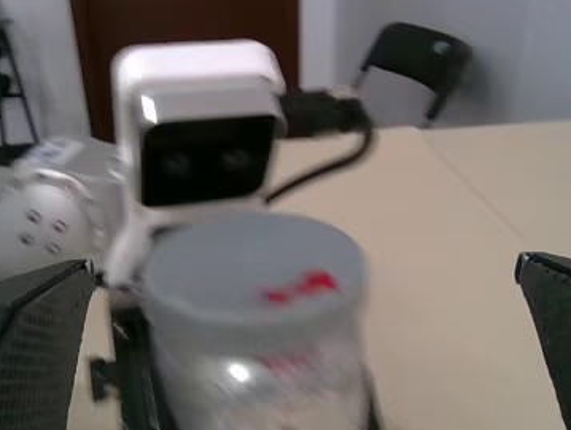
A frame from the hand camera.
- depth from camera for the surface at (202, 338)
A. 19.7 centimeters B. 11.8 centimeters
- B.
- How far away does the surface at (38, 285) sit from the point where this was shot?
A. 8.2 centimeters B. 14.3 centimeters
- A.
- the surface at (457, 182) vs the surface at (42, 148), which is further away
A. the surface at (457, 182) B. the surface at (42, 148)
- A.
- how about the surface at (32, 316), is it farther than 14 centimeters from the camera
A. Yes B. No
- B.
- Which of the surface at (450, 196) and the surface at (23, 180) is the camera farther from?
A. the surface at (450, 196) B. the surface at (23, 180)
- A.
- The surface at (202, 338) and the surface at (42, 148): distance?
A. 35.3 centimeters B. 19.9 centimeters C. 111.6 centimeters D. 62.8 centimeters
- B.
